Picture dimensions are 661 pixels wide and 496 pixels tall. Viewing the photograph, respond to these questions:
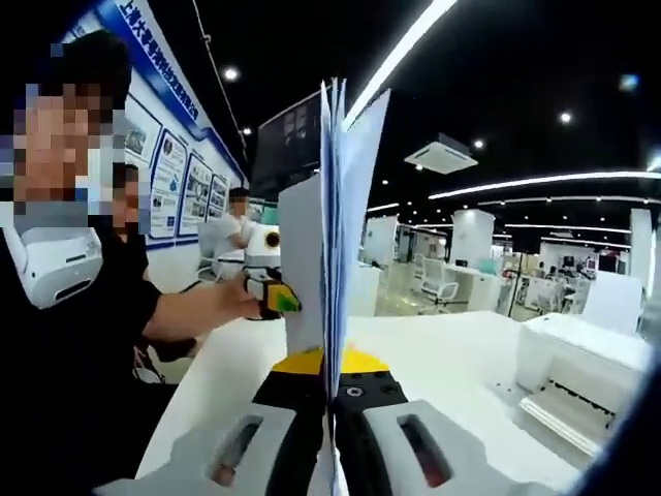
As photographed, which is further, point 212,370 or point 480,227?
point 480,227

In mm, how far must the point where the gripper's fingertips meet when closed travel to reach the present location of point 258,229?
235

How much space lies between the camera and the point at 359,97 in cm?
192.6

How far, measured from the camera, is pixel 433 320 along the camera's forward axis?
0.730 metres

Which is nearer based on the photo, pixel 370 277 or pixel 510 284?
pixel 370 277

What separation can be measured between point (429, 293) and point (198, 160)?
4016 mm

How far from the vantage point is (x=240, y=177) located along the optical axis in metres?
4.999

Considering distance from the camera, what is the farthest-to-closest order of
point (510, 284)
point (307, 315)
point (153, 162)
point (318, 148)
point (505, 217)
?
1. point (505, 217)
2. point (510, 284)
3. point (153, 162)
4. point (318, 148)
5. point (307, 315)

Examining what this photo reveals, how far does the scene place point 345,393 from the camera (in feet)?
0.224

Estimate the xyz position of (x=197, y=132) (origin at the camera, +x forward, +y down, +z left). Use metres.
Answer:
(2.175, -1.567, 1.740)

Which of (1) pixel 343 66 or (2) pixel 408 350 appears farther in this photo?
(1) pixel 343 66

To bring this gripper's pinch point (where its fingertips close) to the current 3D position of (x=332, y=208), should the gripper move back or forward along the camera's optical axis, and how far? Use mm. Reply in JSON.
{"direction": "back", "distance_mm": 53}

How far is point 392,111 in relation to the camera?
2.460m

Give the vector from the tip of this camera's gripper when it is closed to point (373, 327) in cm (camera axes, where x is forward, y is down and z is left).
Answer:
(51.8, 18.2, -12.6)

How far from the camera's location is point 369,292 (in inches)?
84.94

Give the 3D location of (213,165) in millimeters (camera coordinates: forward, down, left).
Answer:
(3092, -1440, 1956)

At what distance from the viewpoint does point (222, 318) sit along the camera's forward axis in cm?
36.4

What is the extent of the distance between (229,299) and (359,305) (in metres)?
1.917

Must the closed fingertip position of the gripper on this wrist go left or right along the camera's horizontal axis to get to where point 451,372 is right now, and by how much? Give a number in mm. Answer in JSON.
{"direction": "right", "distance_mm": 266}

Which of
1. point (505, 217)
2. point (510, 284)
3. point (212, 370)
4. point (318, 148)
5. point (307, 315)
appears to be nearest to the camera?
point (307, 315)

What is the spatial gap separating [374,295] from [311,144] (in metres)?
1.728

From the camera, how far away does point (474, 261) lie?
476.5cm

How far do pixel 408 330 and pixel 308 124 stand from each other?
2.815ft

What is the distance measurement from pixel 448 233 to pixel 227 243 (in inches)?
202.30

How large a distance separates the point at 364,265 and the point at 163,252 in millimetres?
2283

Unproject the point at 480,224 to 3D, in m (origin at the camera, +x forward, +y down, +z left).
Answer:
(4.757, -0.708, -4.030)

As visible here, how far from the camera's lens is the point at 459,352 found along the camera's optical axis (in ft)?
1.538
